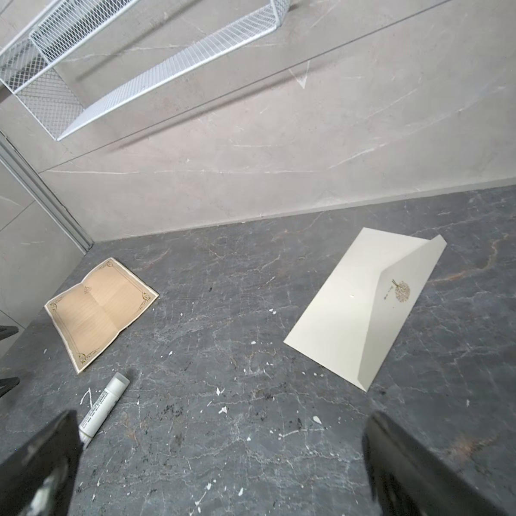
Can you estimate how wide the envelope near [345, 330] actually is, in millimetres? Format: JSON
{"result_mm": 109}
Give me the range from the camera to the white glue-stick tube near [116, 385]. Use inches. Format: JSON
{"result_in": 16.8}
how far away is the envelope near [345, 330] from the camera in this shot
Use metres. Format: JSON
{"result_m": 0.356}
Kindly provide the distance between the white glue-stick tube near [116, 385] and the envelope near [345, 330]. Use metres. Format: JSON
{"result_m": 0.330}
